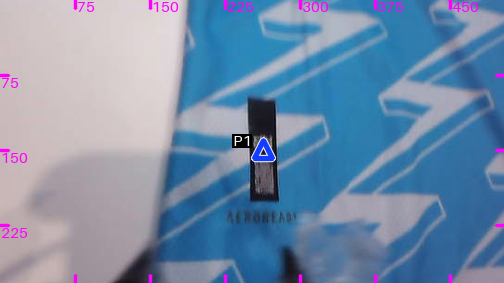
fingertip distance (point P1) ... 12.2 cm
